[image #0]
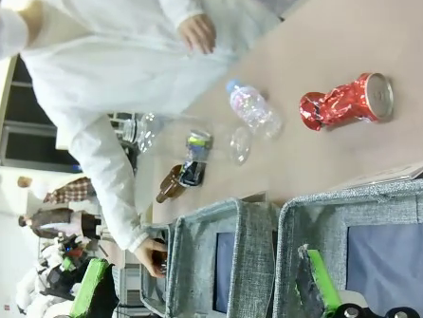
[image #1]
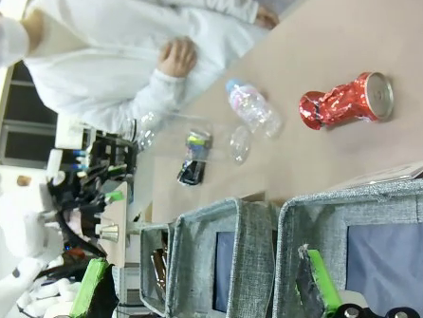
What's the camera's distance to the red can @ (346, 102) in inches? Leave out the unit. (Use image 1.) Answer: 14.7
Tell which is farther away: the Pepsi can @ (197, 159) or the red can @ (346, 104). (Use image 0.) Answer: Pepsi can
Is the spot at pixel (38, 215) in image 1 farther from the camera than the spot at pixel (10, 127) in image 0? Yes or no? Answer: No.
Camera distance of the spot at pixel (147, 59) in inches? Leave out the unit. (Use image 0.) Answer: 31.9
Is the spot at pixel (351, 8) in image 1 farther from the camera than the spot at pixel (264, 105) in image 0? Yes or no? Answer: No.
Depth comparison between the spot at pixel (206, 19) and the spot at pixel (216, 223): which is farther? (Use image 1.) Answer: spot at pixel (206, 19)
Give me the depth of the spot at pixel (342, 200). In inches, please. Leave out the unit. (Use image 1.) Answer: 13.8
